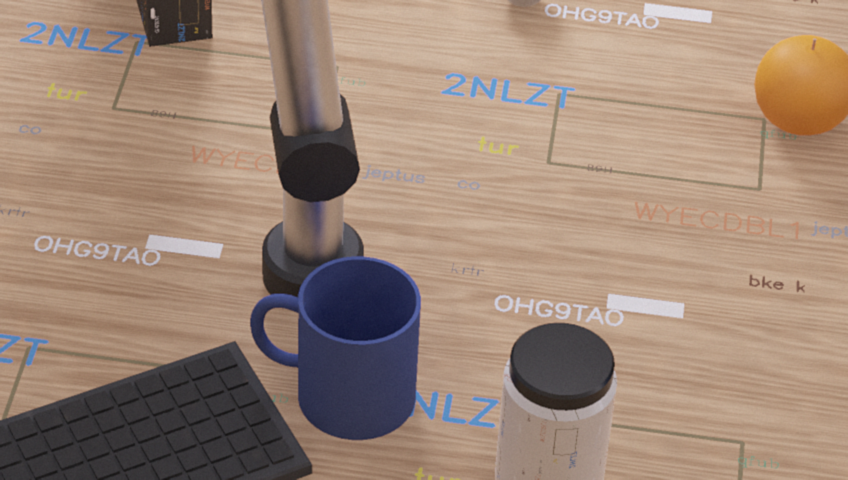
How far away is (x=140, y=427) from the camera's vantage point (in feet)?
5.700

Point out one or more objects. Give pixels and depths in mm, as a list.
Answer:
- mug (347, 370): 1709 mm

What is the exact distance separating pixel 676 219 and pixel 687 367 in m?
0.156

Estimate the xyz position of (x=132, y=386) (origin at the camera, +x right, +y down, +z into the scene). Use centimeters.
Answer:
(-20.6, 10.4, 176.4)

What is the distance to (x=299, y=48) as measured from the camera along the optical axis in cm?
168.4

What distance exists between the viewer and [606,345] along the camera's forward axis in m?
1.659

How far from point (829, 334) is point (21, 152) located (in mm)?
642

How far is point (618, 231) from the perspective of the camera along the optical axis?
192.2 centimetres

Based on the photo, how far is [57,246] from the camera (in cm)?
188.6

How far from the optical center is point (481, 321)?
1.847 meters

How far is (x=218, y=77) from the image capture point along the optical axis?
80.02 inches

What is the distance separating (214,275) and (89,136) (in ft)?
0.609

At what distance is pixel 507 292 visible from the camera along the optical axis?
1870mm

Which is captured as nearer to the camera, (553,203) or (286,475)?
(286,475)

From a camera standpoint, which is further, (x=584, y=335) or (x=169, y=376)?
(x=169, y=376)

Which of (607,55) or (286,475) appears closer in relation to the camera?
(286,475)

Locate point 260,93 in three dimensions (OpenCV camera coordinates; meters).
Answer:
(-0.132, -0.119, 2.020)

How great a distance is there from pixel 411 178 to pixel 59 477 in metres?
0.407
